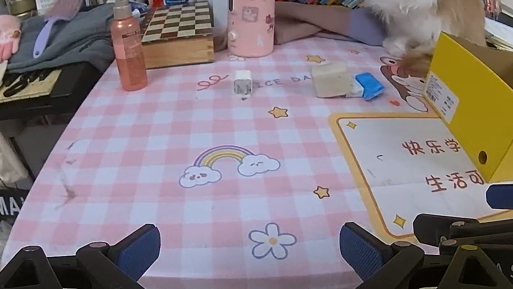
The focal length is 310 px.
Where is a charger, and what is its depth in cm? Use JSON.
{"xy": [242, 86], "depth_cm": 43.8}
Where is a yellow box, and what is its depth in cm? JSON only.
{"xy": [497, 132], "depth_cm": 29.6}
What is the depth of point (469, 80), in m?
0.344
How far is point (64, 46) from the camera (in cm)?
48.9
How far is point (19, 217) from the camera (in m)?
0.261
